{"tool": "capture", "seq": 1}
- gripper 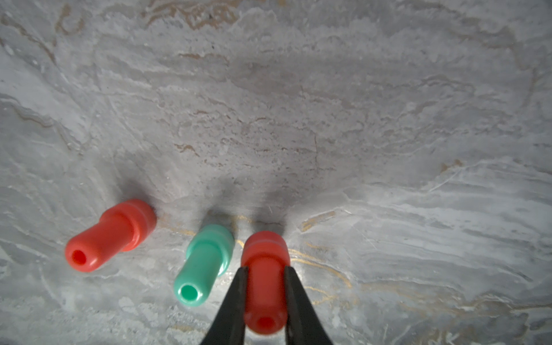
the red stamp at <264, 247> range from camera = 9.7 cm
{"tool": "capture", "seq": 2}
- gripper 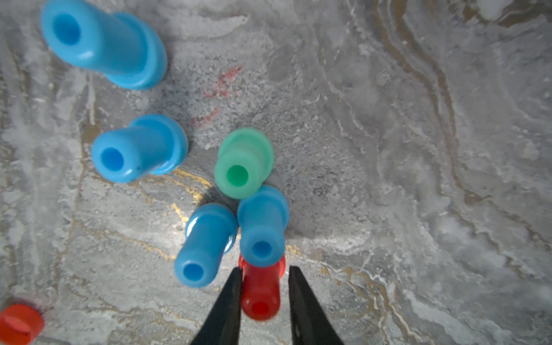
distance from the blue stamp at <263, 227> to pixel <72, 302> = 15.1 cm
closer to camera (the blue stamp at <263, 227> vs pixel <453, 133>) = the blue stamp at <263, 227>
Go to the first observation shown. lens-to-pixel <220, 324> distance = 6.2 cm
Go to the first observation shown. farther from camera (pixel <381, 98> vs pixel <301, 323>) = pixel <381, 98>
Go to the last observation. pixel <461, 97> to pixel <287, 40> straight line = 8.9 cm
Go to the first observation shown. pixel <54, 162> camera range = 12.3 cm
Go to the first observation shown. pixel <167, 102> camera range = 11.2 cm
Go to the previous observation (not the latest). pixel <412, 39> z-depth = 10.1 cm
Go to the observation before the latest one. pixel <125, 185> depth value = 12.3 cm
